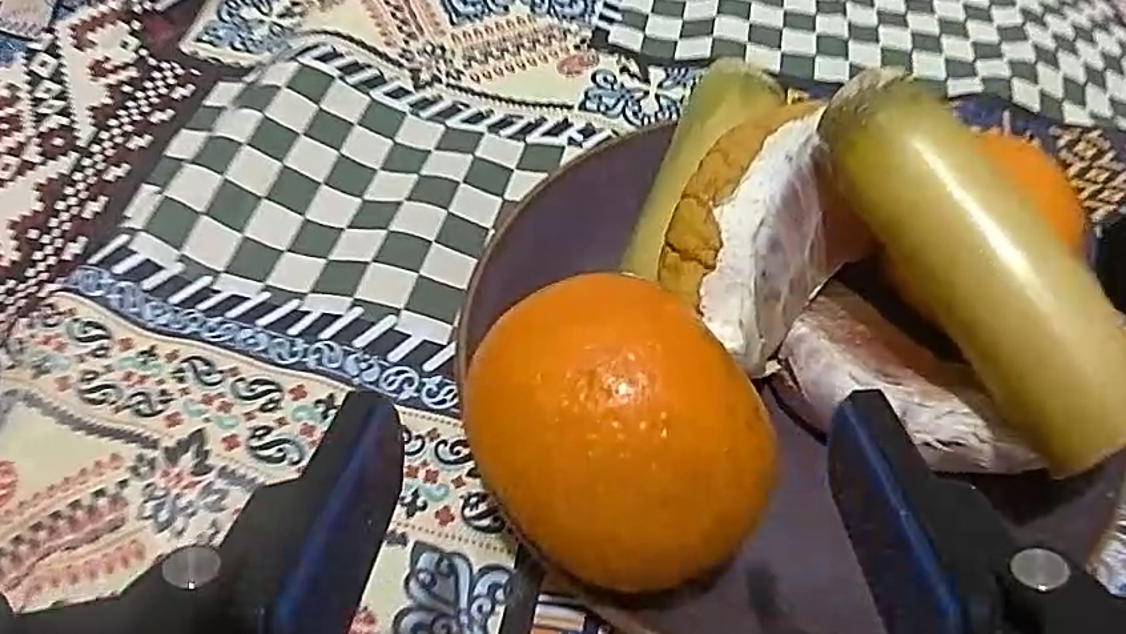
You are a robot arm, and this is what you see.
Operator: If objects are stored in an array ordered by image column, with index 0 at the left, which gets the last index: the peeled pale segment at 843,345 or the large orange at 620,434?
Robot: The peeled pale segment
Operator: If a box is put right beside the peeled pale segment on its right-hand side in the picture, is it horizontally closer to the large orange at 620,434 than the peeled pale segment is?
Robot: No
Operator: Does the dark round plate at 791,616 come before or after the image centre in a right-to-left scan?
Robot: Before
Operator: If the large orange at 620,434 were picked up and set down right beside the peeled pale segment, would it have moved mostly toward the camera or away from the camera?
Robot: Away from the camera
